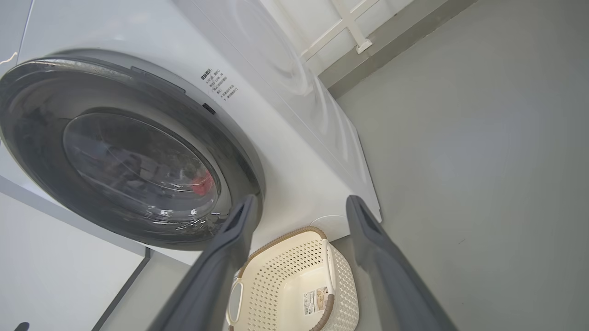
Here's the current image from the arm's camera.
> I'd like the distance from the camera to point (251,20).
0.43 metres
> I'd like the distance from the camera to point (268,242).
0.58 metres
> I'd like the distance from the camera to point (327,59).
1.06 metres
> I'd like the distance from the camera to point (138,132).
0.38 metres
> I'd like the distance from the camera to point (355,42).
0.98 metres
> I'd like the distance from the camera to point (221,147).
0.33 metres
